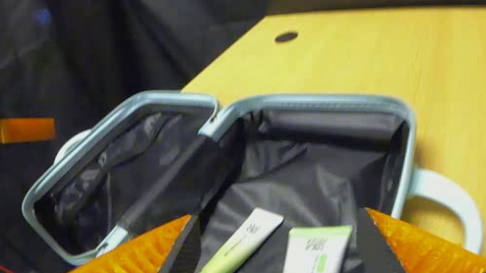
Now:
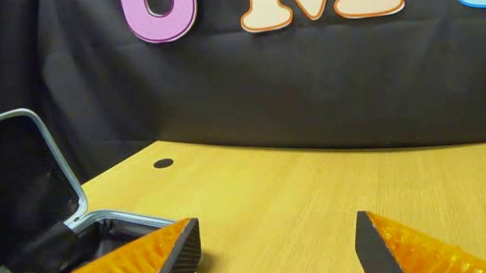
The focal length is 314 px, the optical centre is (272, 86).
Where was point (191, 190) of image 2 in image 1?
[338, 59]
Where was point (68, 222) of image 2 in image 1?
[203, 129]
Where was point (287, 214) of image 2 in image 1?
[472, 76]
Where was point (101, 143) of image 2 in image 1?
[199, 33]
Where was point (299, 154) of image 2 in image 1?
[448, 16]
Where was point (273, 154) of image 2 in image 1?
[419, 17]
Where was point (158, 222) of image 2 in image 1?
[347, 94]
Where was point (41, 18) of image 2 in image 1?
out of view
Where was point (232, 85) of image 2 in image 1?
out of view
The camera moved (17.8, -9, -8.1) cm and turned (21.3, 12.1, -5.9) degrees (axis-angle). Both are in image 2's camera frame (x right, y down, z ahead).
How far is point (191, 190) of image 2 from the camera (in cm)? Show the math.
Match in image 1: (338, 59)
Lens distortion: too large to triangulate
Depth ≈ 63.1 cm
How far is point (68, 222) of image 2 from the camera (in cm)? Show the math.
Match in image 1: (203, 129)
Lens distortion: too large to triangulate
Depth ≈ 41.5 cm
